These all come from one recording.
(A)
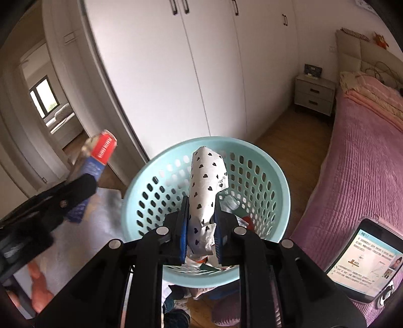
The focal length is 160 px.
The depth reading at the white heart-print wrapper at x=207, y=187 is 10.5 centimetres.
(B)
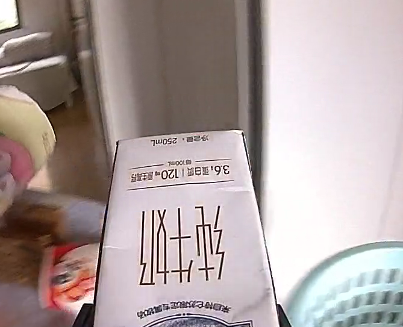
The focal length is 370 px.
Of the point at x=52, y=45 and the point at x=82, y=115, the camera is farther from the point at x=52, y=45.
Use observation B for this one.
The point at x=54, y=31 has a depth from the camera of 451.1 centimetres.
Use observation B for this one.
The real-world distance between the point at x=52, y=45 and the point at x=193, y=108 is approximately 416.5 centimetres.
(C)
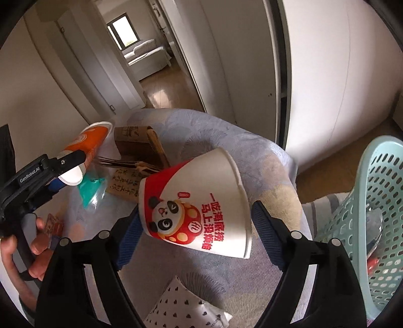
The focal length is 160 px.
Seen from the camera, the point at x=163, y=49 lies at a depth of 266.2 centimetres.
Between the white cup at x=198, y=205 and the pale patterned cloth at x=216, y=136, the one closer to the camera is the white cup.
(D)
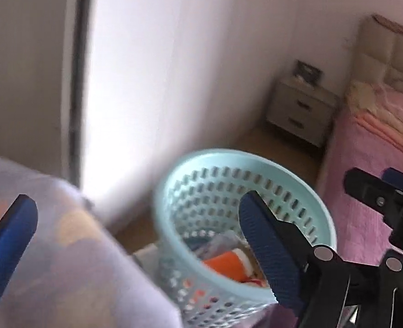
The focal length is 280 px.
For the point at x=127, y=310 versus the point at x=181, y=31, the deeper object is the point at x=181, y=31.
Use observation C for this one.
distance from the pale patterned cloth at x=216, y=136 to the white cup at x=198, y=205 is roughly 9.2 centimetres
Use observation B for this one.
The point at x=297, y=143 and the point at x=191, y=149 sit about 49.2 centimetres from each other.
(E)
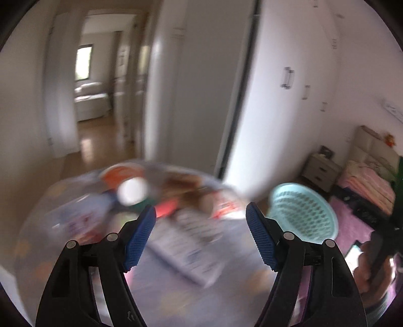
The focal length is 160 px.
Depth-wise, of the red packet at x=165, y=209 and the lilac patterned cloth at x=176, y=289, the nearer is the lilac patterned cloth.
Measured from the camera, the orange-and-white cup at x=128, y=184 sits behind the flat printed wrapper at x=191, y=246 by 4.1 centimetres.
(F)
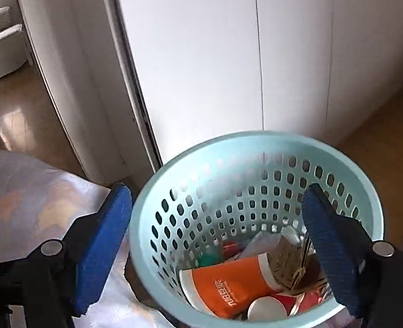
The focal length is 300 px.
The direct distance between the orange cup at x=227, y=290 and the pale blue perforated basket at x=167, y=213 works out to 12.2 centimetres.
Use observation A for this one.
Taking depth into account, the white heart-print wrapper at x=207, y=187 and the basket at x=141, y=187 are 20.4 centimetres apart.
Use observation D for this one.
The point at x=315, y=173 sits 184.8 centimetres from the camera.
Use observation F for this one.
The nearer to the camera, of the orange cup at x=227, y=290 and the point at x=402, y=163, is the orange cup at x=227, y=290.
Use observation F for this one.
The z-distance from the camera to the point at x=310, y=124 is 106.7 centimetres.
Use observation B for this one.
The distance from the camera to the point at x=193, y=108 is 88.3 centimetres.
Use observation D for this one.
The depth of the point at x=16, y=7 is 51.9 centimetres.
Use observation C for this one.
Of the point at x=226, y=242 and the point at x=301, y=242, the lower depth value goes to the point at x=301, y=242.
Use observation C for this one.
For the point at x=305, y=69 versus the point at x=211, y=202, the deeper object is the point at x=305, y=69.
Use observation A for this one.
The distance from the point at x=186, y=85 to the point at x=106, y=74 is 32.8 centimetres.
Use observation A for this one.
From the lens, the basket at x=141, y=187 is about 27.1 centimetres away.
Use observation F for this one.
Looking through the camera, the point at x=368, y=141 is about 129.5 centimetres away.
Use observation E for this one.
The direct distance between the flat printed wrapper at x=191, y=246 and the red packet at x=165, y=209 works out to 8.4 centimetres.
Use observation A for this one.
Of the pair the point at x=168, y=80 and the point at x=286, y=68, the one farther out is the point at x=286, y=68.
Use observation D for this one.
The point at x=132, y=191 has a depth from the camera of 95.9 centimetres.
